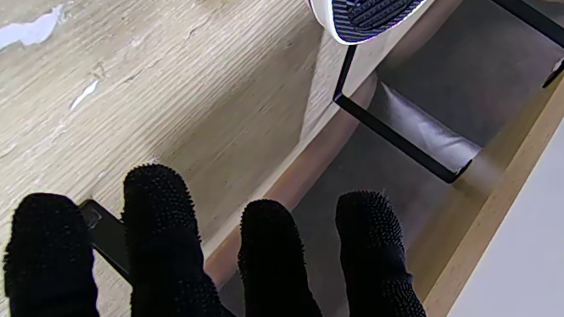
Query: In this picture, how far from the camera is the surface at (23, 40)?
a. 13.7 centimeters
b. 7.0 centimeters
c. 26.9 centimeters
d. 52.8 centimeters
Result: a
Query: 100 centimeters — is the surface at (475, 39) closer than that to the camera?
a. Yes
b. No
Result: a
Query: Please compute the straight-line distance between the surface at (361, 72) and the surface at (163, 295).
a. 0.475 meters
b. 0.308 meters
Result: a
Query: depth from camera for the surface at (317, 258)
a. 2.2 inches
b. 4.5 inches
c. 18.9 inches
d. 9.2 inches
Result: c
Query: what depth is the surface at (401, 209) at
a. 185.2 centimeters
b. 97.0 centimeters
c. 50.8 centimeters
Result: c
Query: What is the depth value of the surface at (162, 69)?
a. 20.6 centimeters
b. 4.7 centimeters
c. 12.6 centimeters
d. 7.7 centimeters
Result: a
